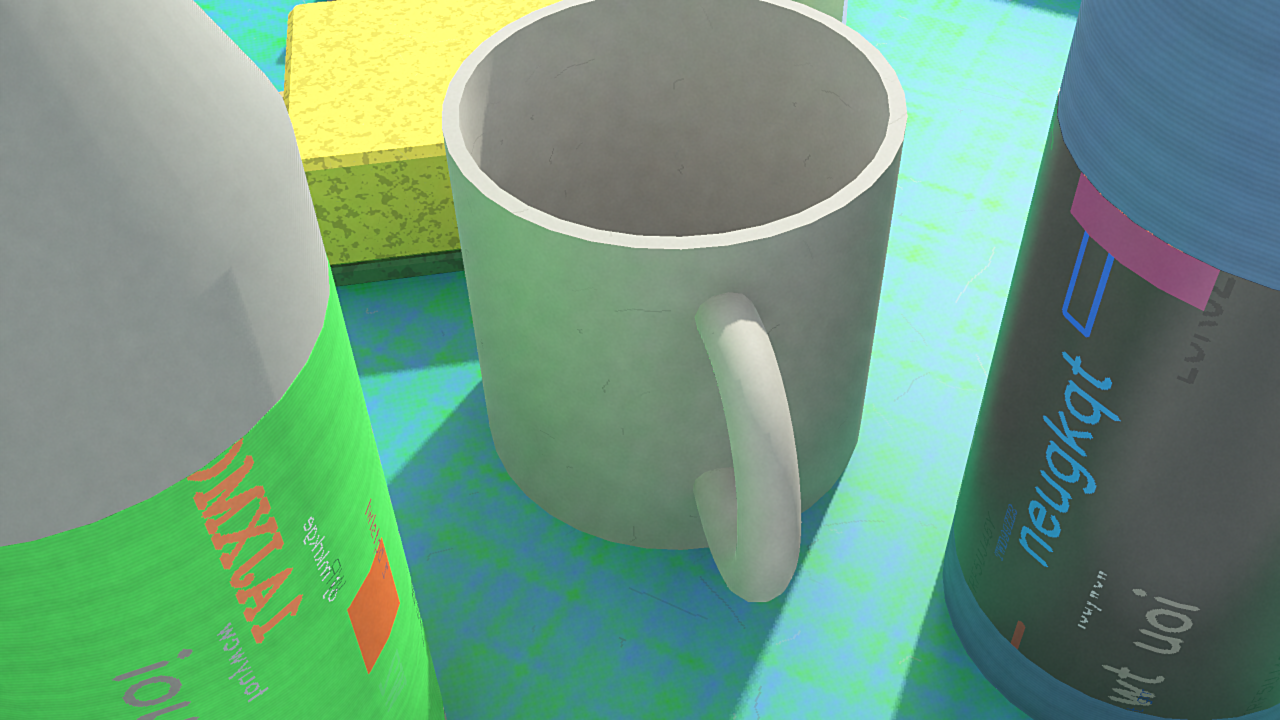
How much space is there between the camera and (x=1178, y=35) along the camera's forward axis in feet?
0.470

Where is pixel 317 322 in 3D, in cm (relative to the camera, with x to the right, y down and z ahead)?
(-3.4, -0.4, 13.5)

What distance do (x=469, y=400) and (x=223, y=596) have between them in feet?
0.489

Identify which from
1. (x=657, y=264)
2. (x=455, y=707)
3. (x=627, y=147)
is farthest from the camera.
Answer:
(x=627, y=147)

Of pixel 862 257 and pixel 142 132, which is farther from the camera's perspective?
pixel 862 257

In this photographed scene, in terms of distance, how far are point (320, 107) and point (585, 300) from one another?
122 mm

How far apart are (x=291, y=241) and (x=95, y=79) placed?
2.6cm

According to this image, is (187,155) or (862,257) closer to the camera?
(187,155)

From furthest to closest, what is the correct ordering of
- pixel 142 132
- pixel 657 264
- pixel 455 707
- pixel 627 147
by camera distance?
pixel 627 147, pixel 455 707, pixel 657 264, pixel 142 132

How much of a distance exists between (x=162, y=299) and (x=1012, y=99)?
0.977 ft

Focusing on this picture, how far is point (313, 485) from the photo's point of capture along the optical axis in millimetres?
140

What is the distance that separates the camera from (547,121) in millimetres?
263

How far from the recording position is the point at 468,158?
0.706 ft

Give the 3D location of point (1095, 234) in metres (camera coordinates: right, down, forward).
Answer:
(0.058, -0.016, 0.163)

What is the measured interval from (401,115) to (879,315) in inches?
4.77

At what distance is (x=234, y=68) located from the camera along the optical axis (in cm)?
12.4

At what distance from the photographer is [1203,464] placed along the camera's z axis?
16.8cm

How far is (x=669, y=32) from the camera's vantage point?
10.23 inches

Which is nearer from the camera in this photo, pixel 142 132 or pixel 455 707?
pixel 142 132

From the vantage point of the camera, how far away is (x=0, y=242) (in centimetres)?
10.2

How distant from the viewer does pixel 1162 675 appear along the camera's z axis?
20.1cm

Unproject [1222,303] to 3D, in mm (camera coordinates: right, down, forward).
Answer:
(69, -7, 152)
